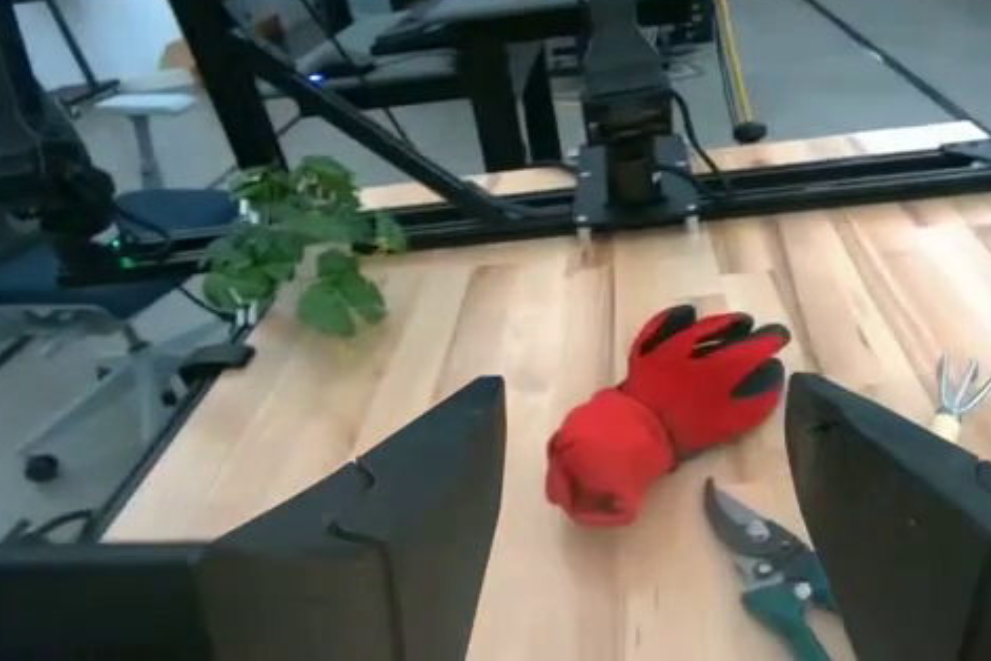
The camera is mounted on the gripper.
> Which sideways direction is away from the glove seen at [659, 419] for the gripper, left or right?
Left
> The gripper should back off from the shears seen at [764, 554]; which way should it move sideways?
Left
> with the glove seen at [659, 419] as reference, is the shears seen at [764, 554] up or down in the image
Down
